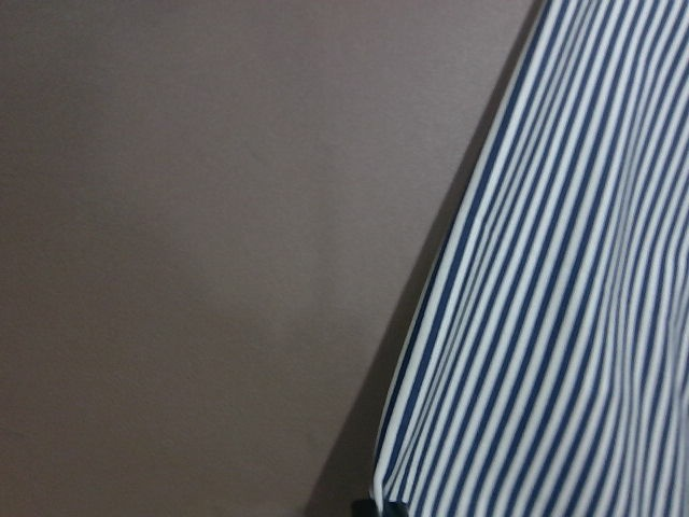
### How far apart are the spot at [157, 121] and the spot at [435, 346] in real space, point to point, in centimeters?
Just about 12.0 cm.

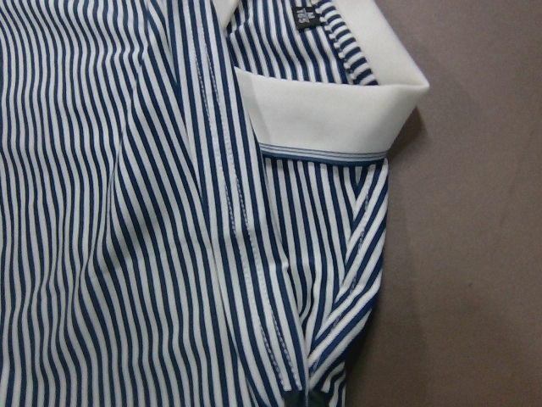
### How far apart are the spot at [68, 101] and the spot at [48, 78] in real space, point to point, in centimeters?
Just about 3.0 cm.

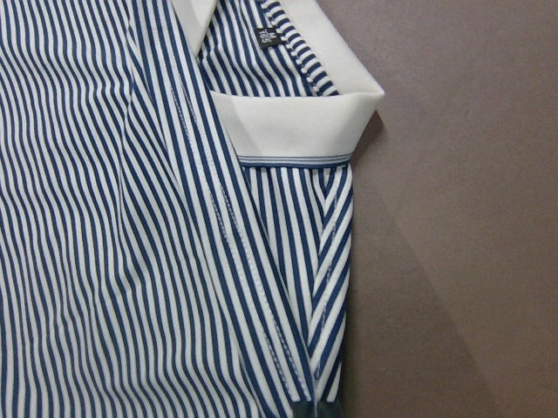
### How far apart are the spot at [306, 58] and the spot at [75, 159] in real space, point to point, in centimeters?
Just about 17.5 cm.

